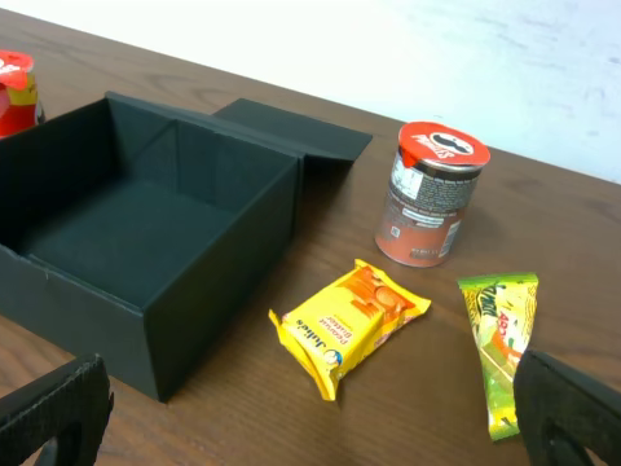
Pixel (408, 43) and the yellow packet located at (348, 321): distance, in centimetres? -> roughly 44.9 centimetres
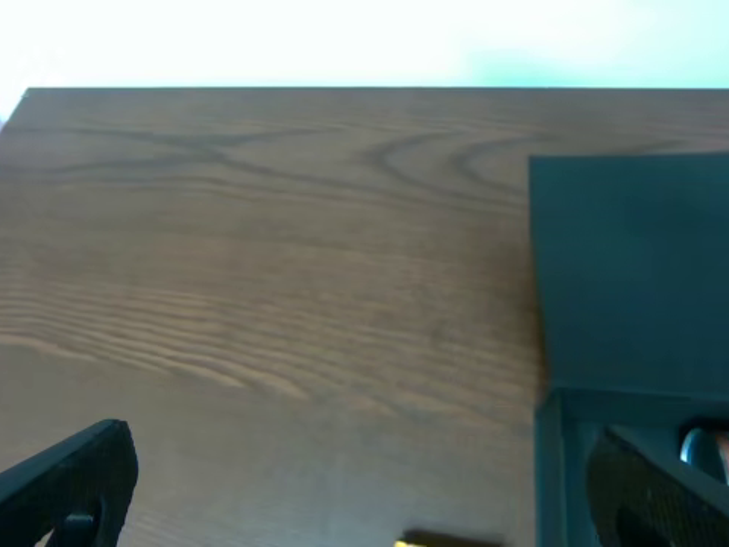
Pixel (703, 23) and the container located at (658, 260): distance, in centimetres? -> roughly 22.4 centimetres
